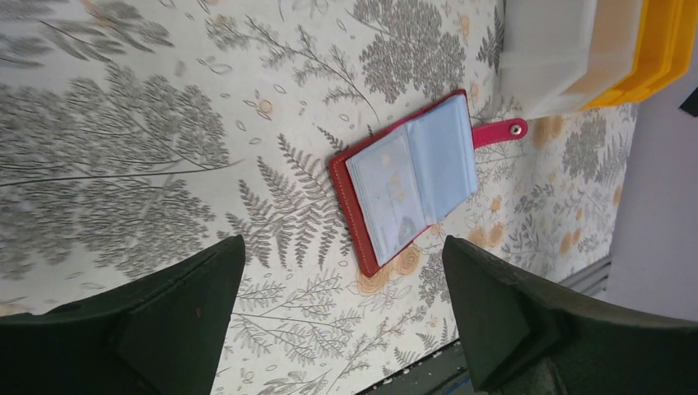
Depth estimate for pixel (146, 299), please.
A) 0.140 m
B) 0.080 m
B
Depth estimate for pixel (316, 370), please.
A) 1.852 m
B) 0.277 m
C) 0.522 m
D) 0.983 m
B
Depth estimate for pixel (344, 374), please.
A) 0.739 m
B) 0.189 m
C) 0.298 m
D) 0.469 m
C
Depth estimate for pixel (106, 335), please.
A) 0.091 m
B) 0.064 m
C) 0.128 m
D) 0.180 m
B
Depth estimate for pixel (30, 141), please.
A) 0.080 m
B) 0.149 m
B
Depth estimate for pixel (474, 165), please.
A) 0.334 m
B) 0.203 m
A
